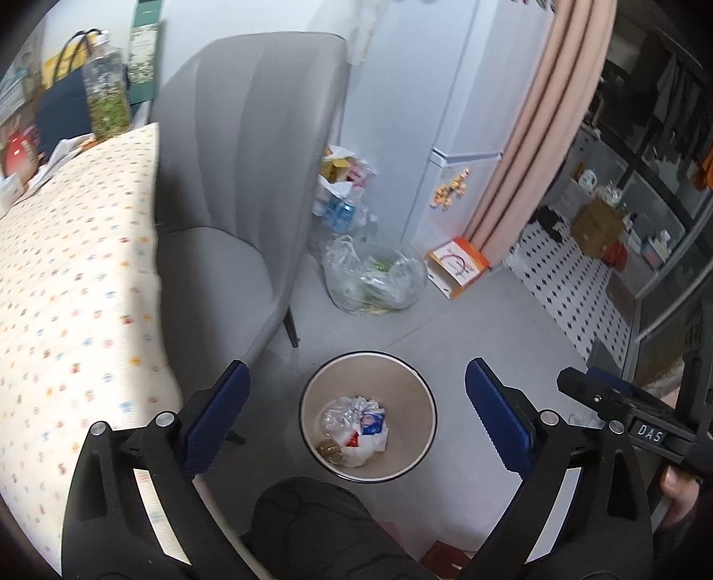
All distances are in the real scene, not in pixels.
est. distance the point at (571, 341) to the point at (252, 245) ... 1.567 metres
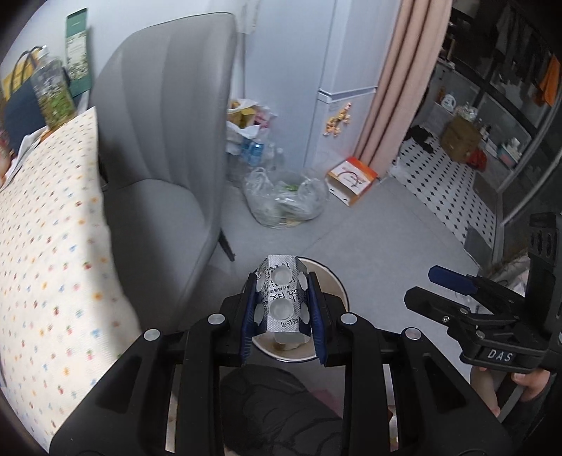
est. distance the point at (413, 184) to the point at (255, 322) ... 1.643 metres
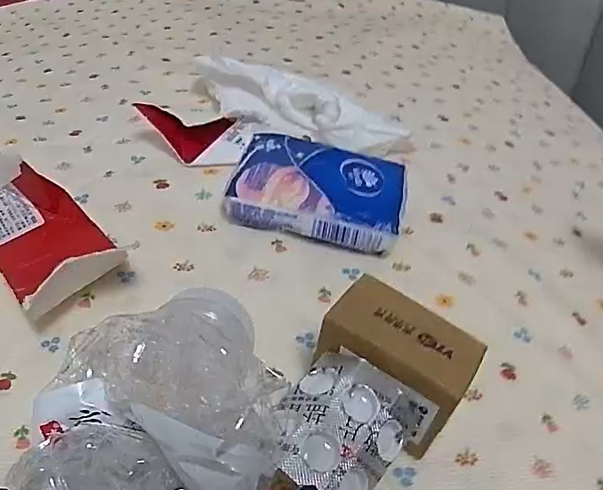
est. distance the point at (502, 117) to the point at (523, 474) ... 0.281 metres
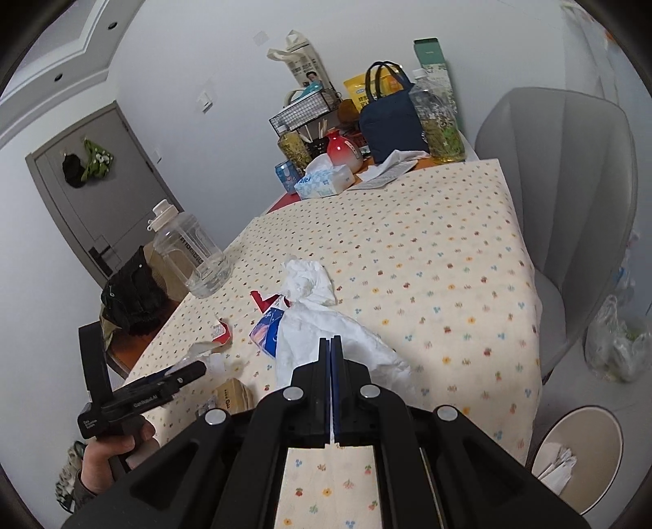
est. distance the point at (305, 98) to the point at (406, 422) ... 0.972 metres
